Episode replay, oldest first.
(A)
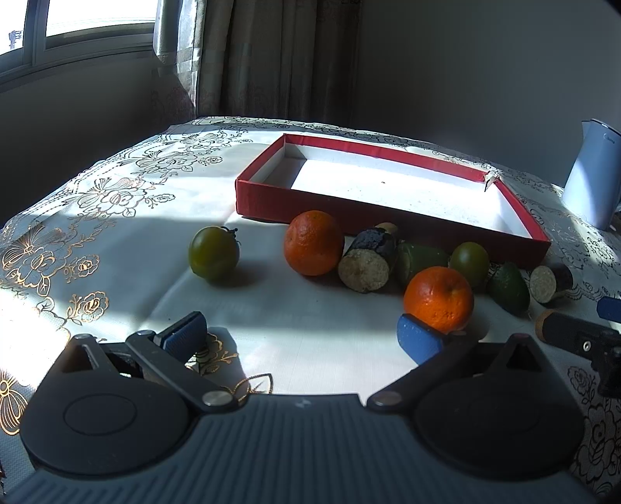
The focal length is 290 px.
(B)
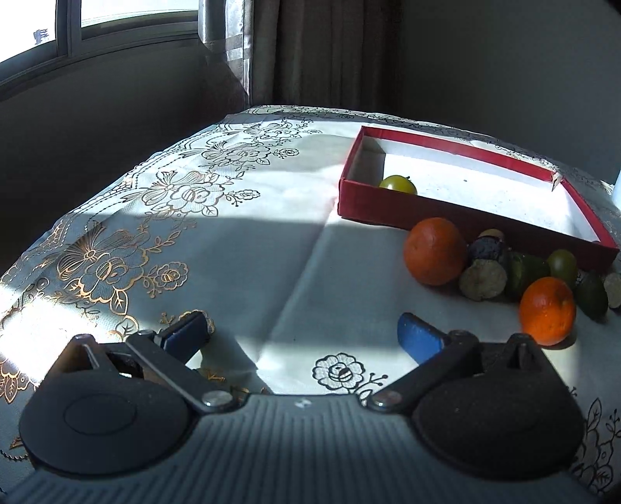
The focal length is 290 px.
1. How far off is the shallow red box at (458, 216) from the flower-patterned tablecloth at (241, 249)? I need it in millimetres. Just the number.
166
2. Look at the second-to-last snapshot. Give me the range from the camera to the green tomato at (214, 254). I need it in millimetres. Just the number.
173
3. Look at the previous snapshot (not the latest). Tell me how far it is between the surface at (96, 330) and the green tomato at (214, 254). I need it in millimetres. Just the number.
90
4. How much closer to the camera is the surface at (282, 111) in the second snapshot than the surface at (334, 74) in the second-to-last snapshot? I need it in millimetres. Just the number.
514
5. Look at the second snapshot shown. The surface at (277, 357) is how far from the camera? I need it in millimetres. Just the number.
136
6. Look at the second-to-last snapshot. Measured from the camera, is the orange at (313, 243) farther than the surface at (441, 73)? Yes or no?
no
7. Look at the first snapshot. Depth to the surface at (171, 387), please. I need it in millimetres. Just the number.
65
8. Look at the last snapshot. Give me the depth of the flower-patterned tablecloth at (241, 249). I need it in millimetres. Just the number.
205
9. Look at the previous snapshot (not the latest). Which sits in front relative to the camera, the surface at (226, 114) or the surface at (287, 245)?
surface at (287, 245)
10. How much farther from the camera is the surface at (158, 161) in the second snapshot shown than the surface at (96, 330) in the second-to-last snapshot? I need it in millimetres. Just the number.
218
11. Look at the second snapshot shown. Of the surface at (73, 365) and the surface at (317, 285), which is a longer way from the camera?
surface at (317, 285)
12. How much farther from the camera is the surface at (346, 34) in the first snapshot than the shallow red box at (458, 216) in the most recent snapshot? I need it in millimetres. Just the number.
834
